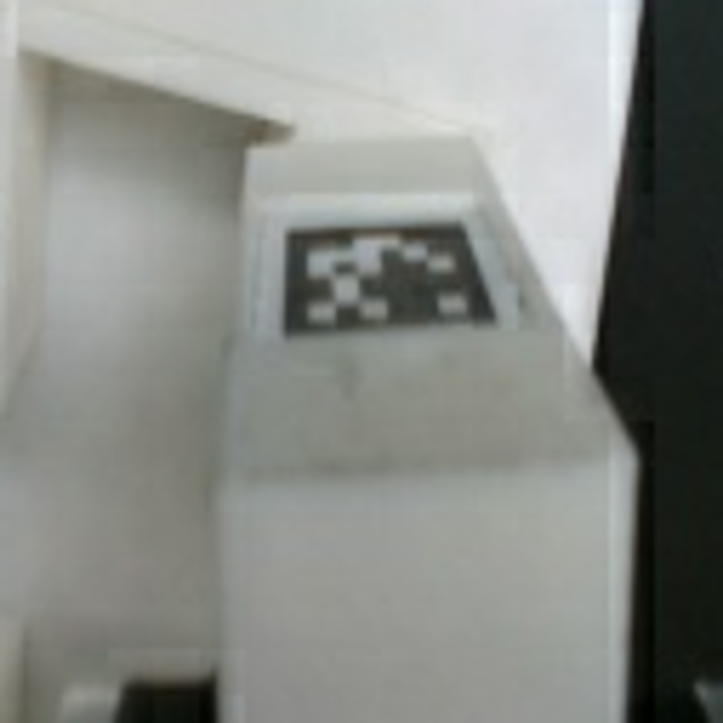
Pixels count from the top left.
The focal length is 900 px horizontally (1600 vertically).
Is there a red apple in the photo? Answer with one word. No
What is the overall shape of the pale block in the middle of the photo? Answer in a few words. A rectangular box shape
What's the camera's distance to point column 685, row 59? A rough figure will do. ~7 inches
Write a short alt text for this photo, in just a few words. Pale block with a black-and-white square-patterned marker
